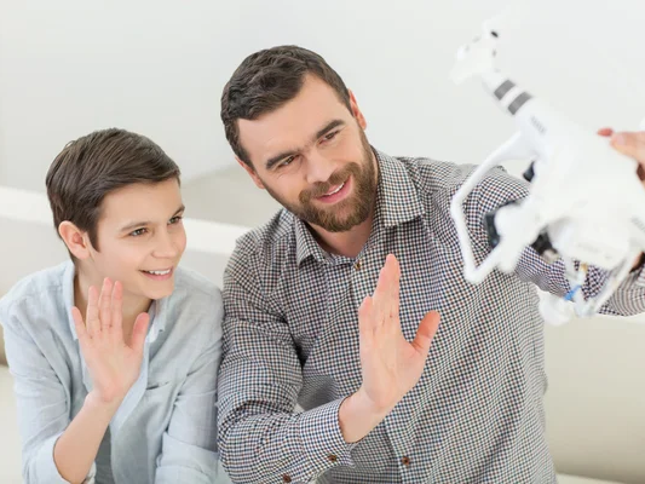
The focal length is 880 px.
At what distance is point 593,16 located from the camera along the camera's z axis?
2697mm

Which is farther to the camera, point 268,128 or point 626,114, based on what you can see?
point 626,114

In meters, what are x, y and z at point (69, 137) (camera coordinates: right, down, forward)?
(-0.95, -0.39, 3.28)

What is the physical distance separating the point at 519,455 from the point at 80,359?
748 millimetres

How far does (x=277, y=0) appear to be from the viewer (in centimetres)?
345

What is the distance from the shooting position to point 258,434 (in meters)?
1.35

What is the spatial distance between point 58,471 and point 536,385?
2.60ft

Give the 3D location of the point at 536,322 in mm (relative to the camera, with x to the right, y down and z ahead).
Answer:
(364, 137, 1493)

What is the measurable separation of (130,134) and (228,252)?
41cm

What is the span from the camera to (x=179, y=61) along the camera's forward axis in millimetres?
3417

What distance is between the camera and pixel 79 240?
1403 millimetres

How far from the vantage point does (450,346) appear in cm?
140

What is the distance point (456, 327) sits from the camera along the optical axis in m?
1.39

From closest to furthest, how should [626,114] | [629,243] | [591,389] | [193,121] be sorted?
[629,243]
[591,389]
[626,114]
[193,121]

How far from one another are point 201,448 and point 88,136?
0.54m

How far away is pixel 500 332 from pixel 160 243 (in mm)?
558

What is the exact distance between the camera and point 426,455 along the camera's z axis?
1440mm

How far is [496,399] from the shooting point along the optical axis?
1.44 m

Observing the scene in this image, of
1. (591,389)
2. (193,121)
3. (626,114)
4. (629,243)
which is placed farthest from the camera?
(193,121)

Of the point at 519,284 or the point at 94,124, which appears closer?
the point at 519,284

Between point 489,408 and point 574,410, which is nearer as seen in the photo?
point 489,408

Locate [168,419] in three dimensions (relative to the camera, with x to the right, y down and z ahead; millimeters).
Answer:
(-257, 297, 1463)

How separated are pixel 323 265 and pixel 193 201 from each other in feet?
7.38
